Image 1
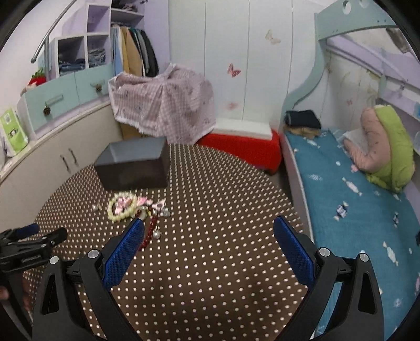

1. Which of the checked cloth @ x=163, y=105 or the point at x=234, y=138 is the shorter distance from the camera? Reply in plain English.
The checked cloth @ x=163, y=105, I think.
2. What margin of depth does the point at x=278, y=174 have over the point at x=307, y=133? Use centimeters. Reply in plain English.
Estimated 31.7cm.
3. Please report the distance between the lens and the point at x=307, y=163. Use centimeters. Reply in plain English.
87.0cm or so.
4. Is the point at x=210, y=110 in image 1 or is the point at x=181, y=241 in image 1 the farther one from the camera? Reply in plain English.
The farther one is the point at x=210, y=110 in image 1.
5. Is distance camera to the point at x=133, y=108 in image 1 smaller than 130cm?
yep
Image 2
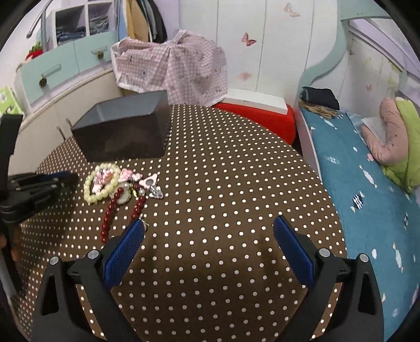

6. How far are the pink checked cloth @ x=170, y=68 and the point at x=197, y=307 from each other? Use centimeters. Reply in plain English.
I get 88.4cm.
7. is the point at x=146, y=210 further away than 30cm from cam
nope
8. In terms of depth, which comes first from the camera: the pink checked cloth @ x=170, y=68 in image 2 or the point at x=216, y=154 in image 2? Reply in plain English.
Should be the point at x=216, y=154 in image 2.
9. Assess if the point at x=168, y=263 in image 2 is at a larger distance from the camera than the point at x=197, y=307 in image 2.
yep
